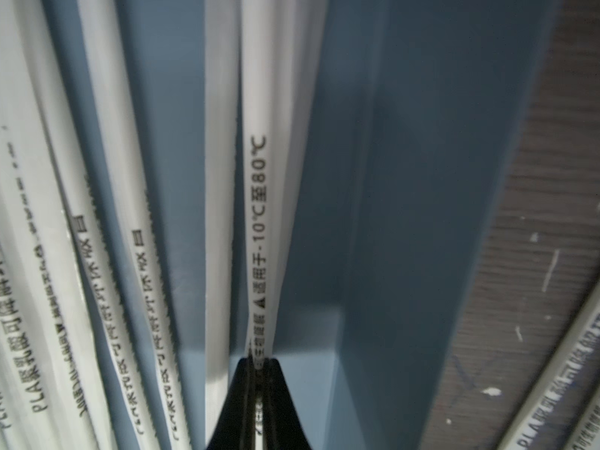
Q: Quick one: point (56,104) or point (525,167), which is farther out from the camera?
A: Point (525,167).
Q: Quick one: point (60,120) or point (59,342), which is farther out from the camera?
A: Point (59,342).
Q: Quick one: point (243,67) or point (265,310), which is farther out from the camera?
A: Point (265,310).
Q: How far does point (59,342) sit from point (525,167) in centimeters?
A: Approx. 17.3 cm.
